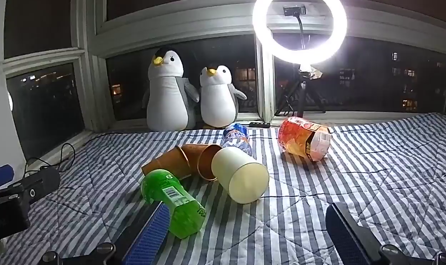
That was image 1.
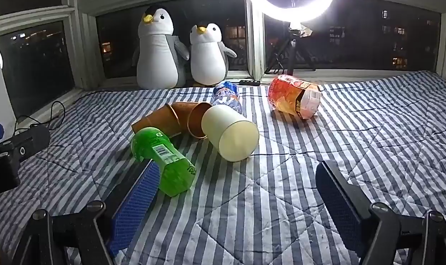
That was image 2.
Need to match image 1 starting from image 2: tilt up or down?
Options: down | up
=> up
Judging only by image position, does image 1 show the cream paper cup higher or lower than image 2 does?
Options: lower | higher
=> lower
